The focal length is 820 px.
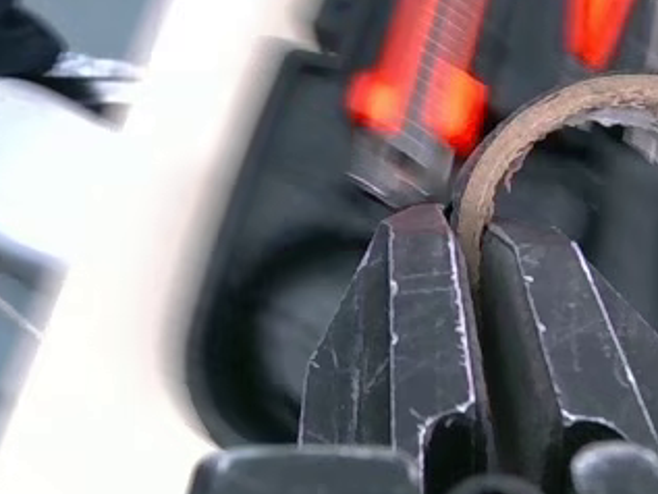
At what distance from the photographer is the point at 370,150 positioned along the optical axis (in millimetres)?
208

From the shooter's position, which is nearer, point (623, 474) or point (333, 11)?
point (623, 474)

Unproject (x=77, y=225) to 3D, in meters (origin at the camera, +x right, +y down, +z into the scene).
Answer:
(-0.068, -0.006, 0.231)

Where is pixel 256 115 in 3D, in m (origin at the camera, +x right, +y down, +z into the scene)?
(-0.018, -0.033, 0.207)

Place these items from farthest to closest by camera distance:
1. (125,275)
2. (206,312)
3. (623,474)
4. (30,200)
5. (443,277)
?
(30,200), (125,275), (206,312), (443,277), (623,474)

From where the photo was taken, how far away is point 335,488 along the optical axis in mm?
52

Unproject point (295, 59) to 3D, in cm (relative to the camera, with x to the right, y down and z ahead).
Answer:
(-0.8, -5.0, 21.5)

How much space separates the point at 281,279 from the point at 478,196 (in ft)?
0.355

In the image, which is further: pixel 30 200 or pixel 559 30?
pixel 30 200

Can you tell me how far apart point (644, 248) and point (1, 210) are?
1.026 feet

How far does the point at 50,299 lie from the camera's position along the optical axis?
222mm

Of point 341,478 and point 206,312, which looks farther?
point 206,312

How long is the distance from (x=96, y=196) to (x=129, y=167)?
0.012m

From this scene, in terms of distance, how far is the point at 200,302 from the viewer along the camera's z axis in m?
0.184

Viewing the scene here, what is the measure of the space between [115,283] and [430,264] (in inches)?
6.35

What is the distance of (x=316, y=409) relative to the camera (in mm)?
71

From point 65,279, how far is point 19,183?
196mm

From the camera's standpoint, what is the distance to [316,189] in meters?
0.204

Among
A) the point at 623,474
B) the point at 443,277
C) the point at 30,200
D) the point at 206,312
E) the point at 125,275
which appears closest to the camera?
the point at 623,474

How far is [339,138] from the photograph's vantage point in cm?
21.0

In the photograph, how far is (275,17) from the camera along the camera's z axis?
10.30 inches

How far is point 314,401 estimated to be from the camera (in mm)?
72

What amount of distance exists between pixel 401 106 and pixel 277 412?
0.270 ft
